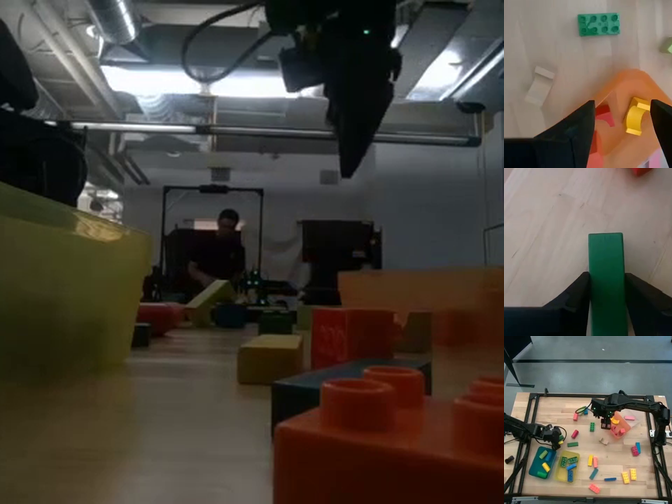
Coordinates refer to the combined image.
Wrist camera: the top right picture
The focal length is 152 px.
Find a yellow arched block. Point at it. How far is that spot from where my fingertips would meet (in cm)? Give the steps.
Where the fingertips would meet: pixel (622, 109), depth ≈ 10.9 cm
Yellow arched block: pixel (635, 116), depth ≈ 28.7 cm
Ahead = object depth − fingertip depth = 28.7 − 10.9 = 17.8 cm
Right of the fingertips ≈ 4.1 cm
Down from the fingertips ≈ 4.3 cm
Total distance = √(ahead² + right² + down²) = √(17.8² + 4.1² + 4.3²) = 18.8 cm
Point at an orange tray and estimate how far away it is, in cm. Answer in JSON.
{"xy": [631, 84], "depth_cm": 28.4}
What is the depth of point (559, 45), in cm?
25.2
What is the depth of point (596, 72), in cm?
27.0
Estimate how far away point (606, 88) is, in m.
0.27
